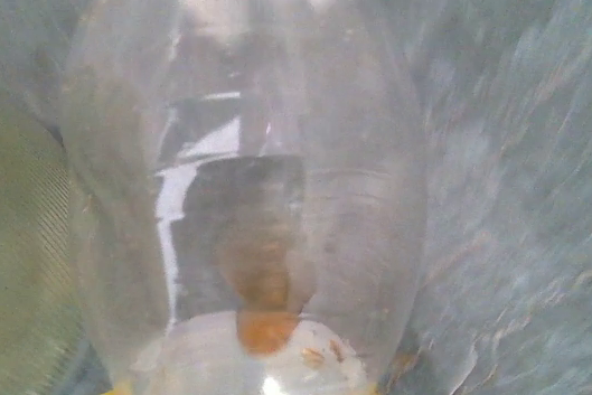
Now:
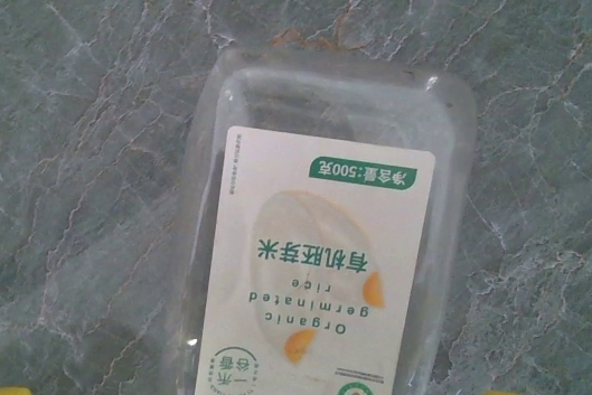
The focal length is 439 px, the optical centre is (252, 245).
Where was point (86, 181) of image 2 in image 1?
out of view
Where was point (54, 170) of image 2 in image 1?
out of view
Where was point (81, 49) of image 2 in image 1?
out of view
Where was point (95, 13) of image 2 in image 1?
out of view
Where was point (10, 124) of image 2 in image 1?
out of view
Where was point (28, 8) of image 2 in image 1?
out of view
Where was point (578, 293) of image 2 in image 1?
out of view
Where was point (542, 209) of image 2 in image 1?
out of view
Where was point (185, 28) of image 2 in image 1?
out of view
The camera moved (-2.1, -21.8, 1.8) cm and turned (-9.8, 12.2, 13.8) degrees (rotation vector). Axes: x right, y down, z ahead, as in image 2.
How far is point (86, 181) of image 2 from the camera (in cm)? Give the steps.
In image 1: out of view, so can't triangulate
Estimated depth: about 18.7 cm
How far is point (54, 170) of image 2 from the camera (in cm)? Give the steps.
In image 1: out of view, so can't triangulate
Estimated depth: about 18.8 cm
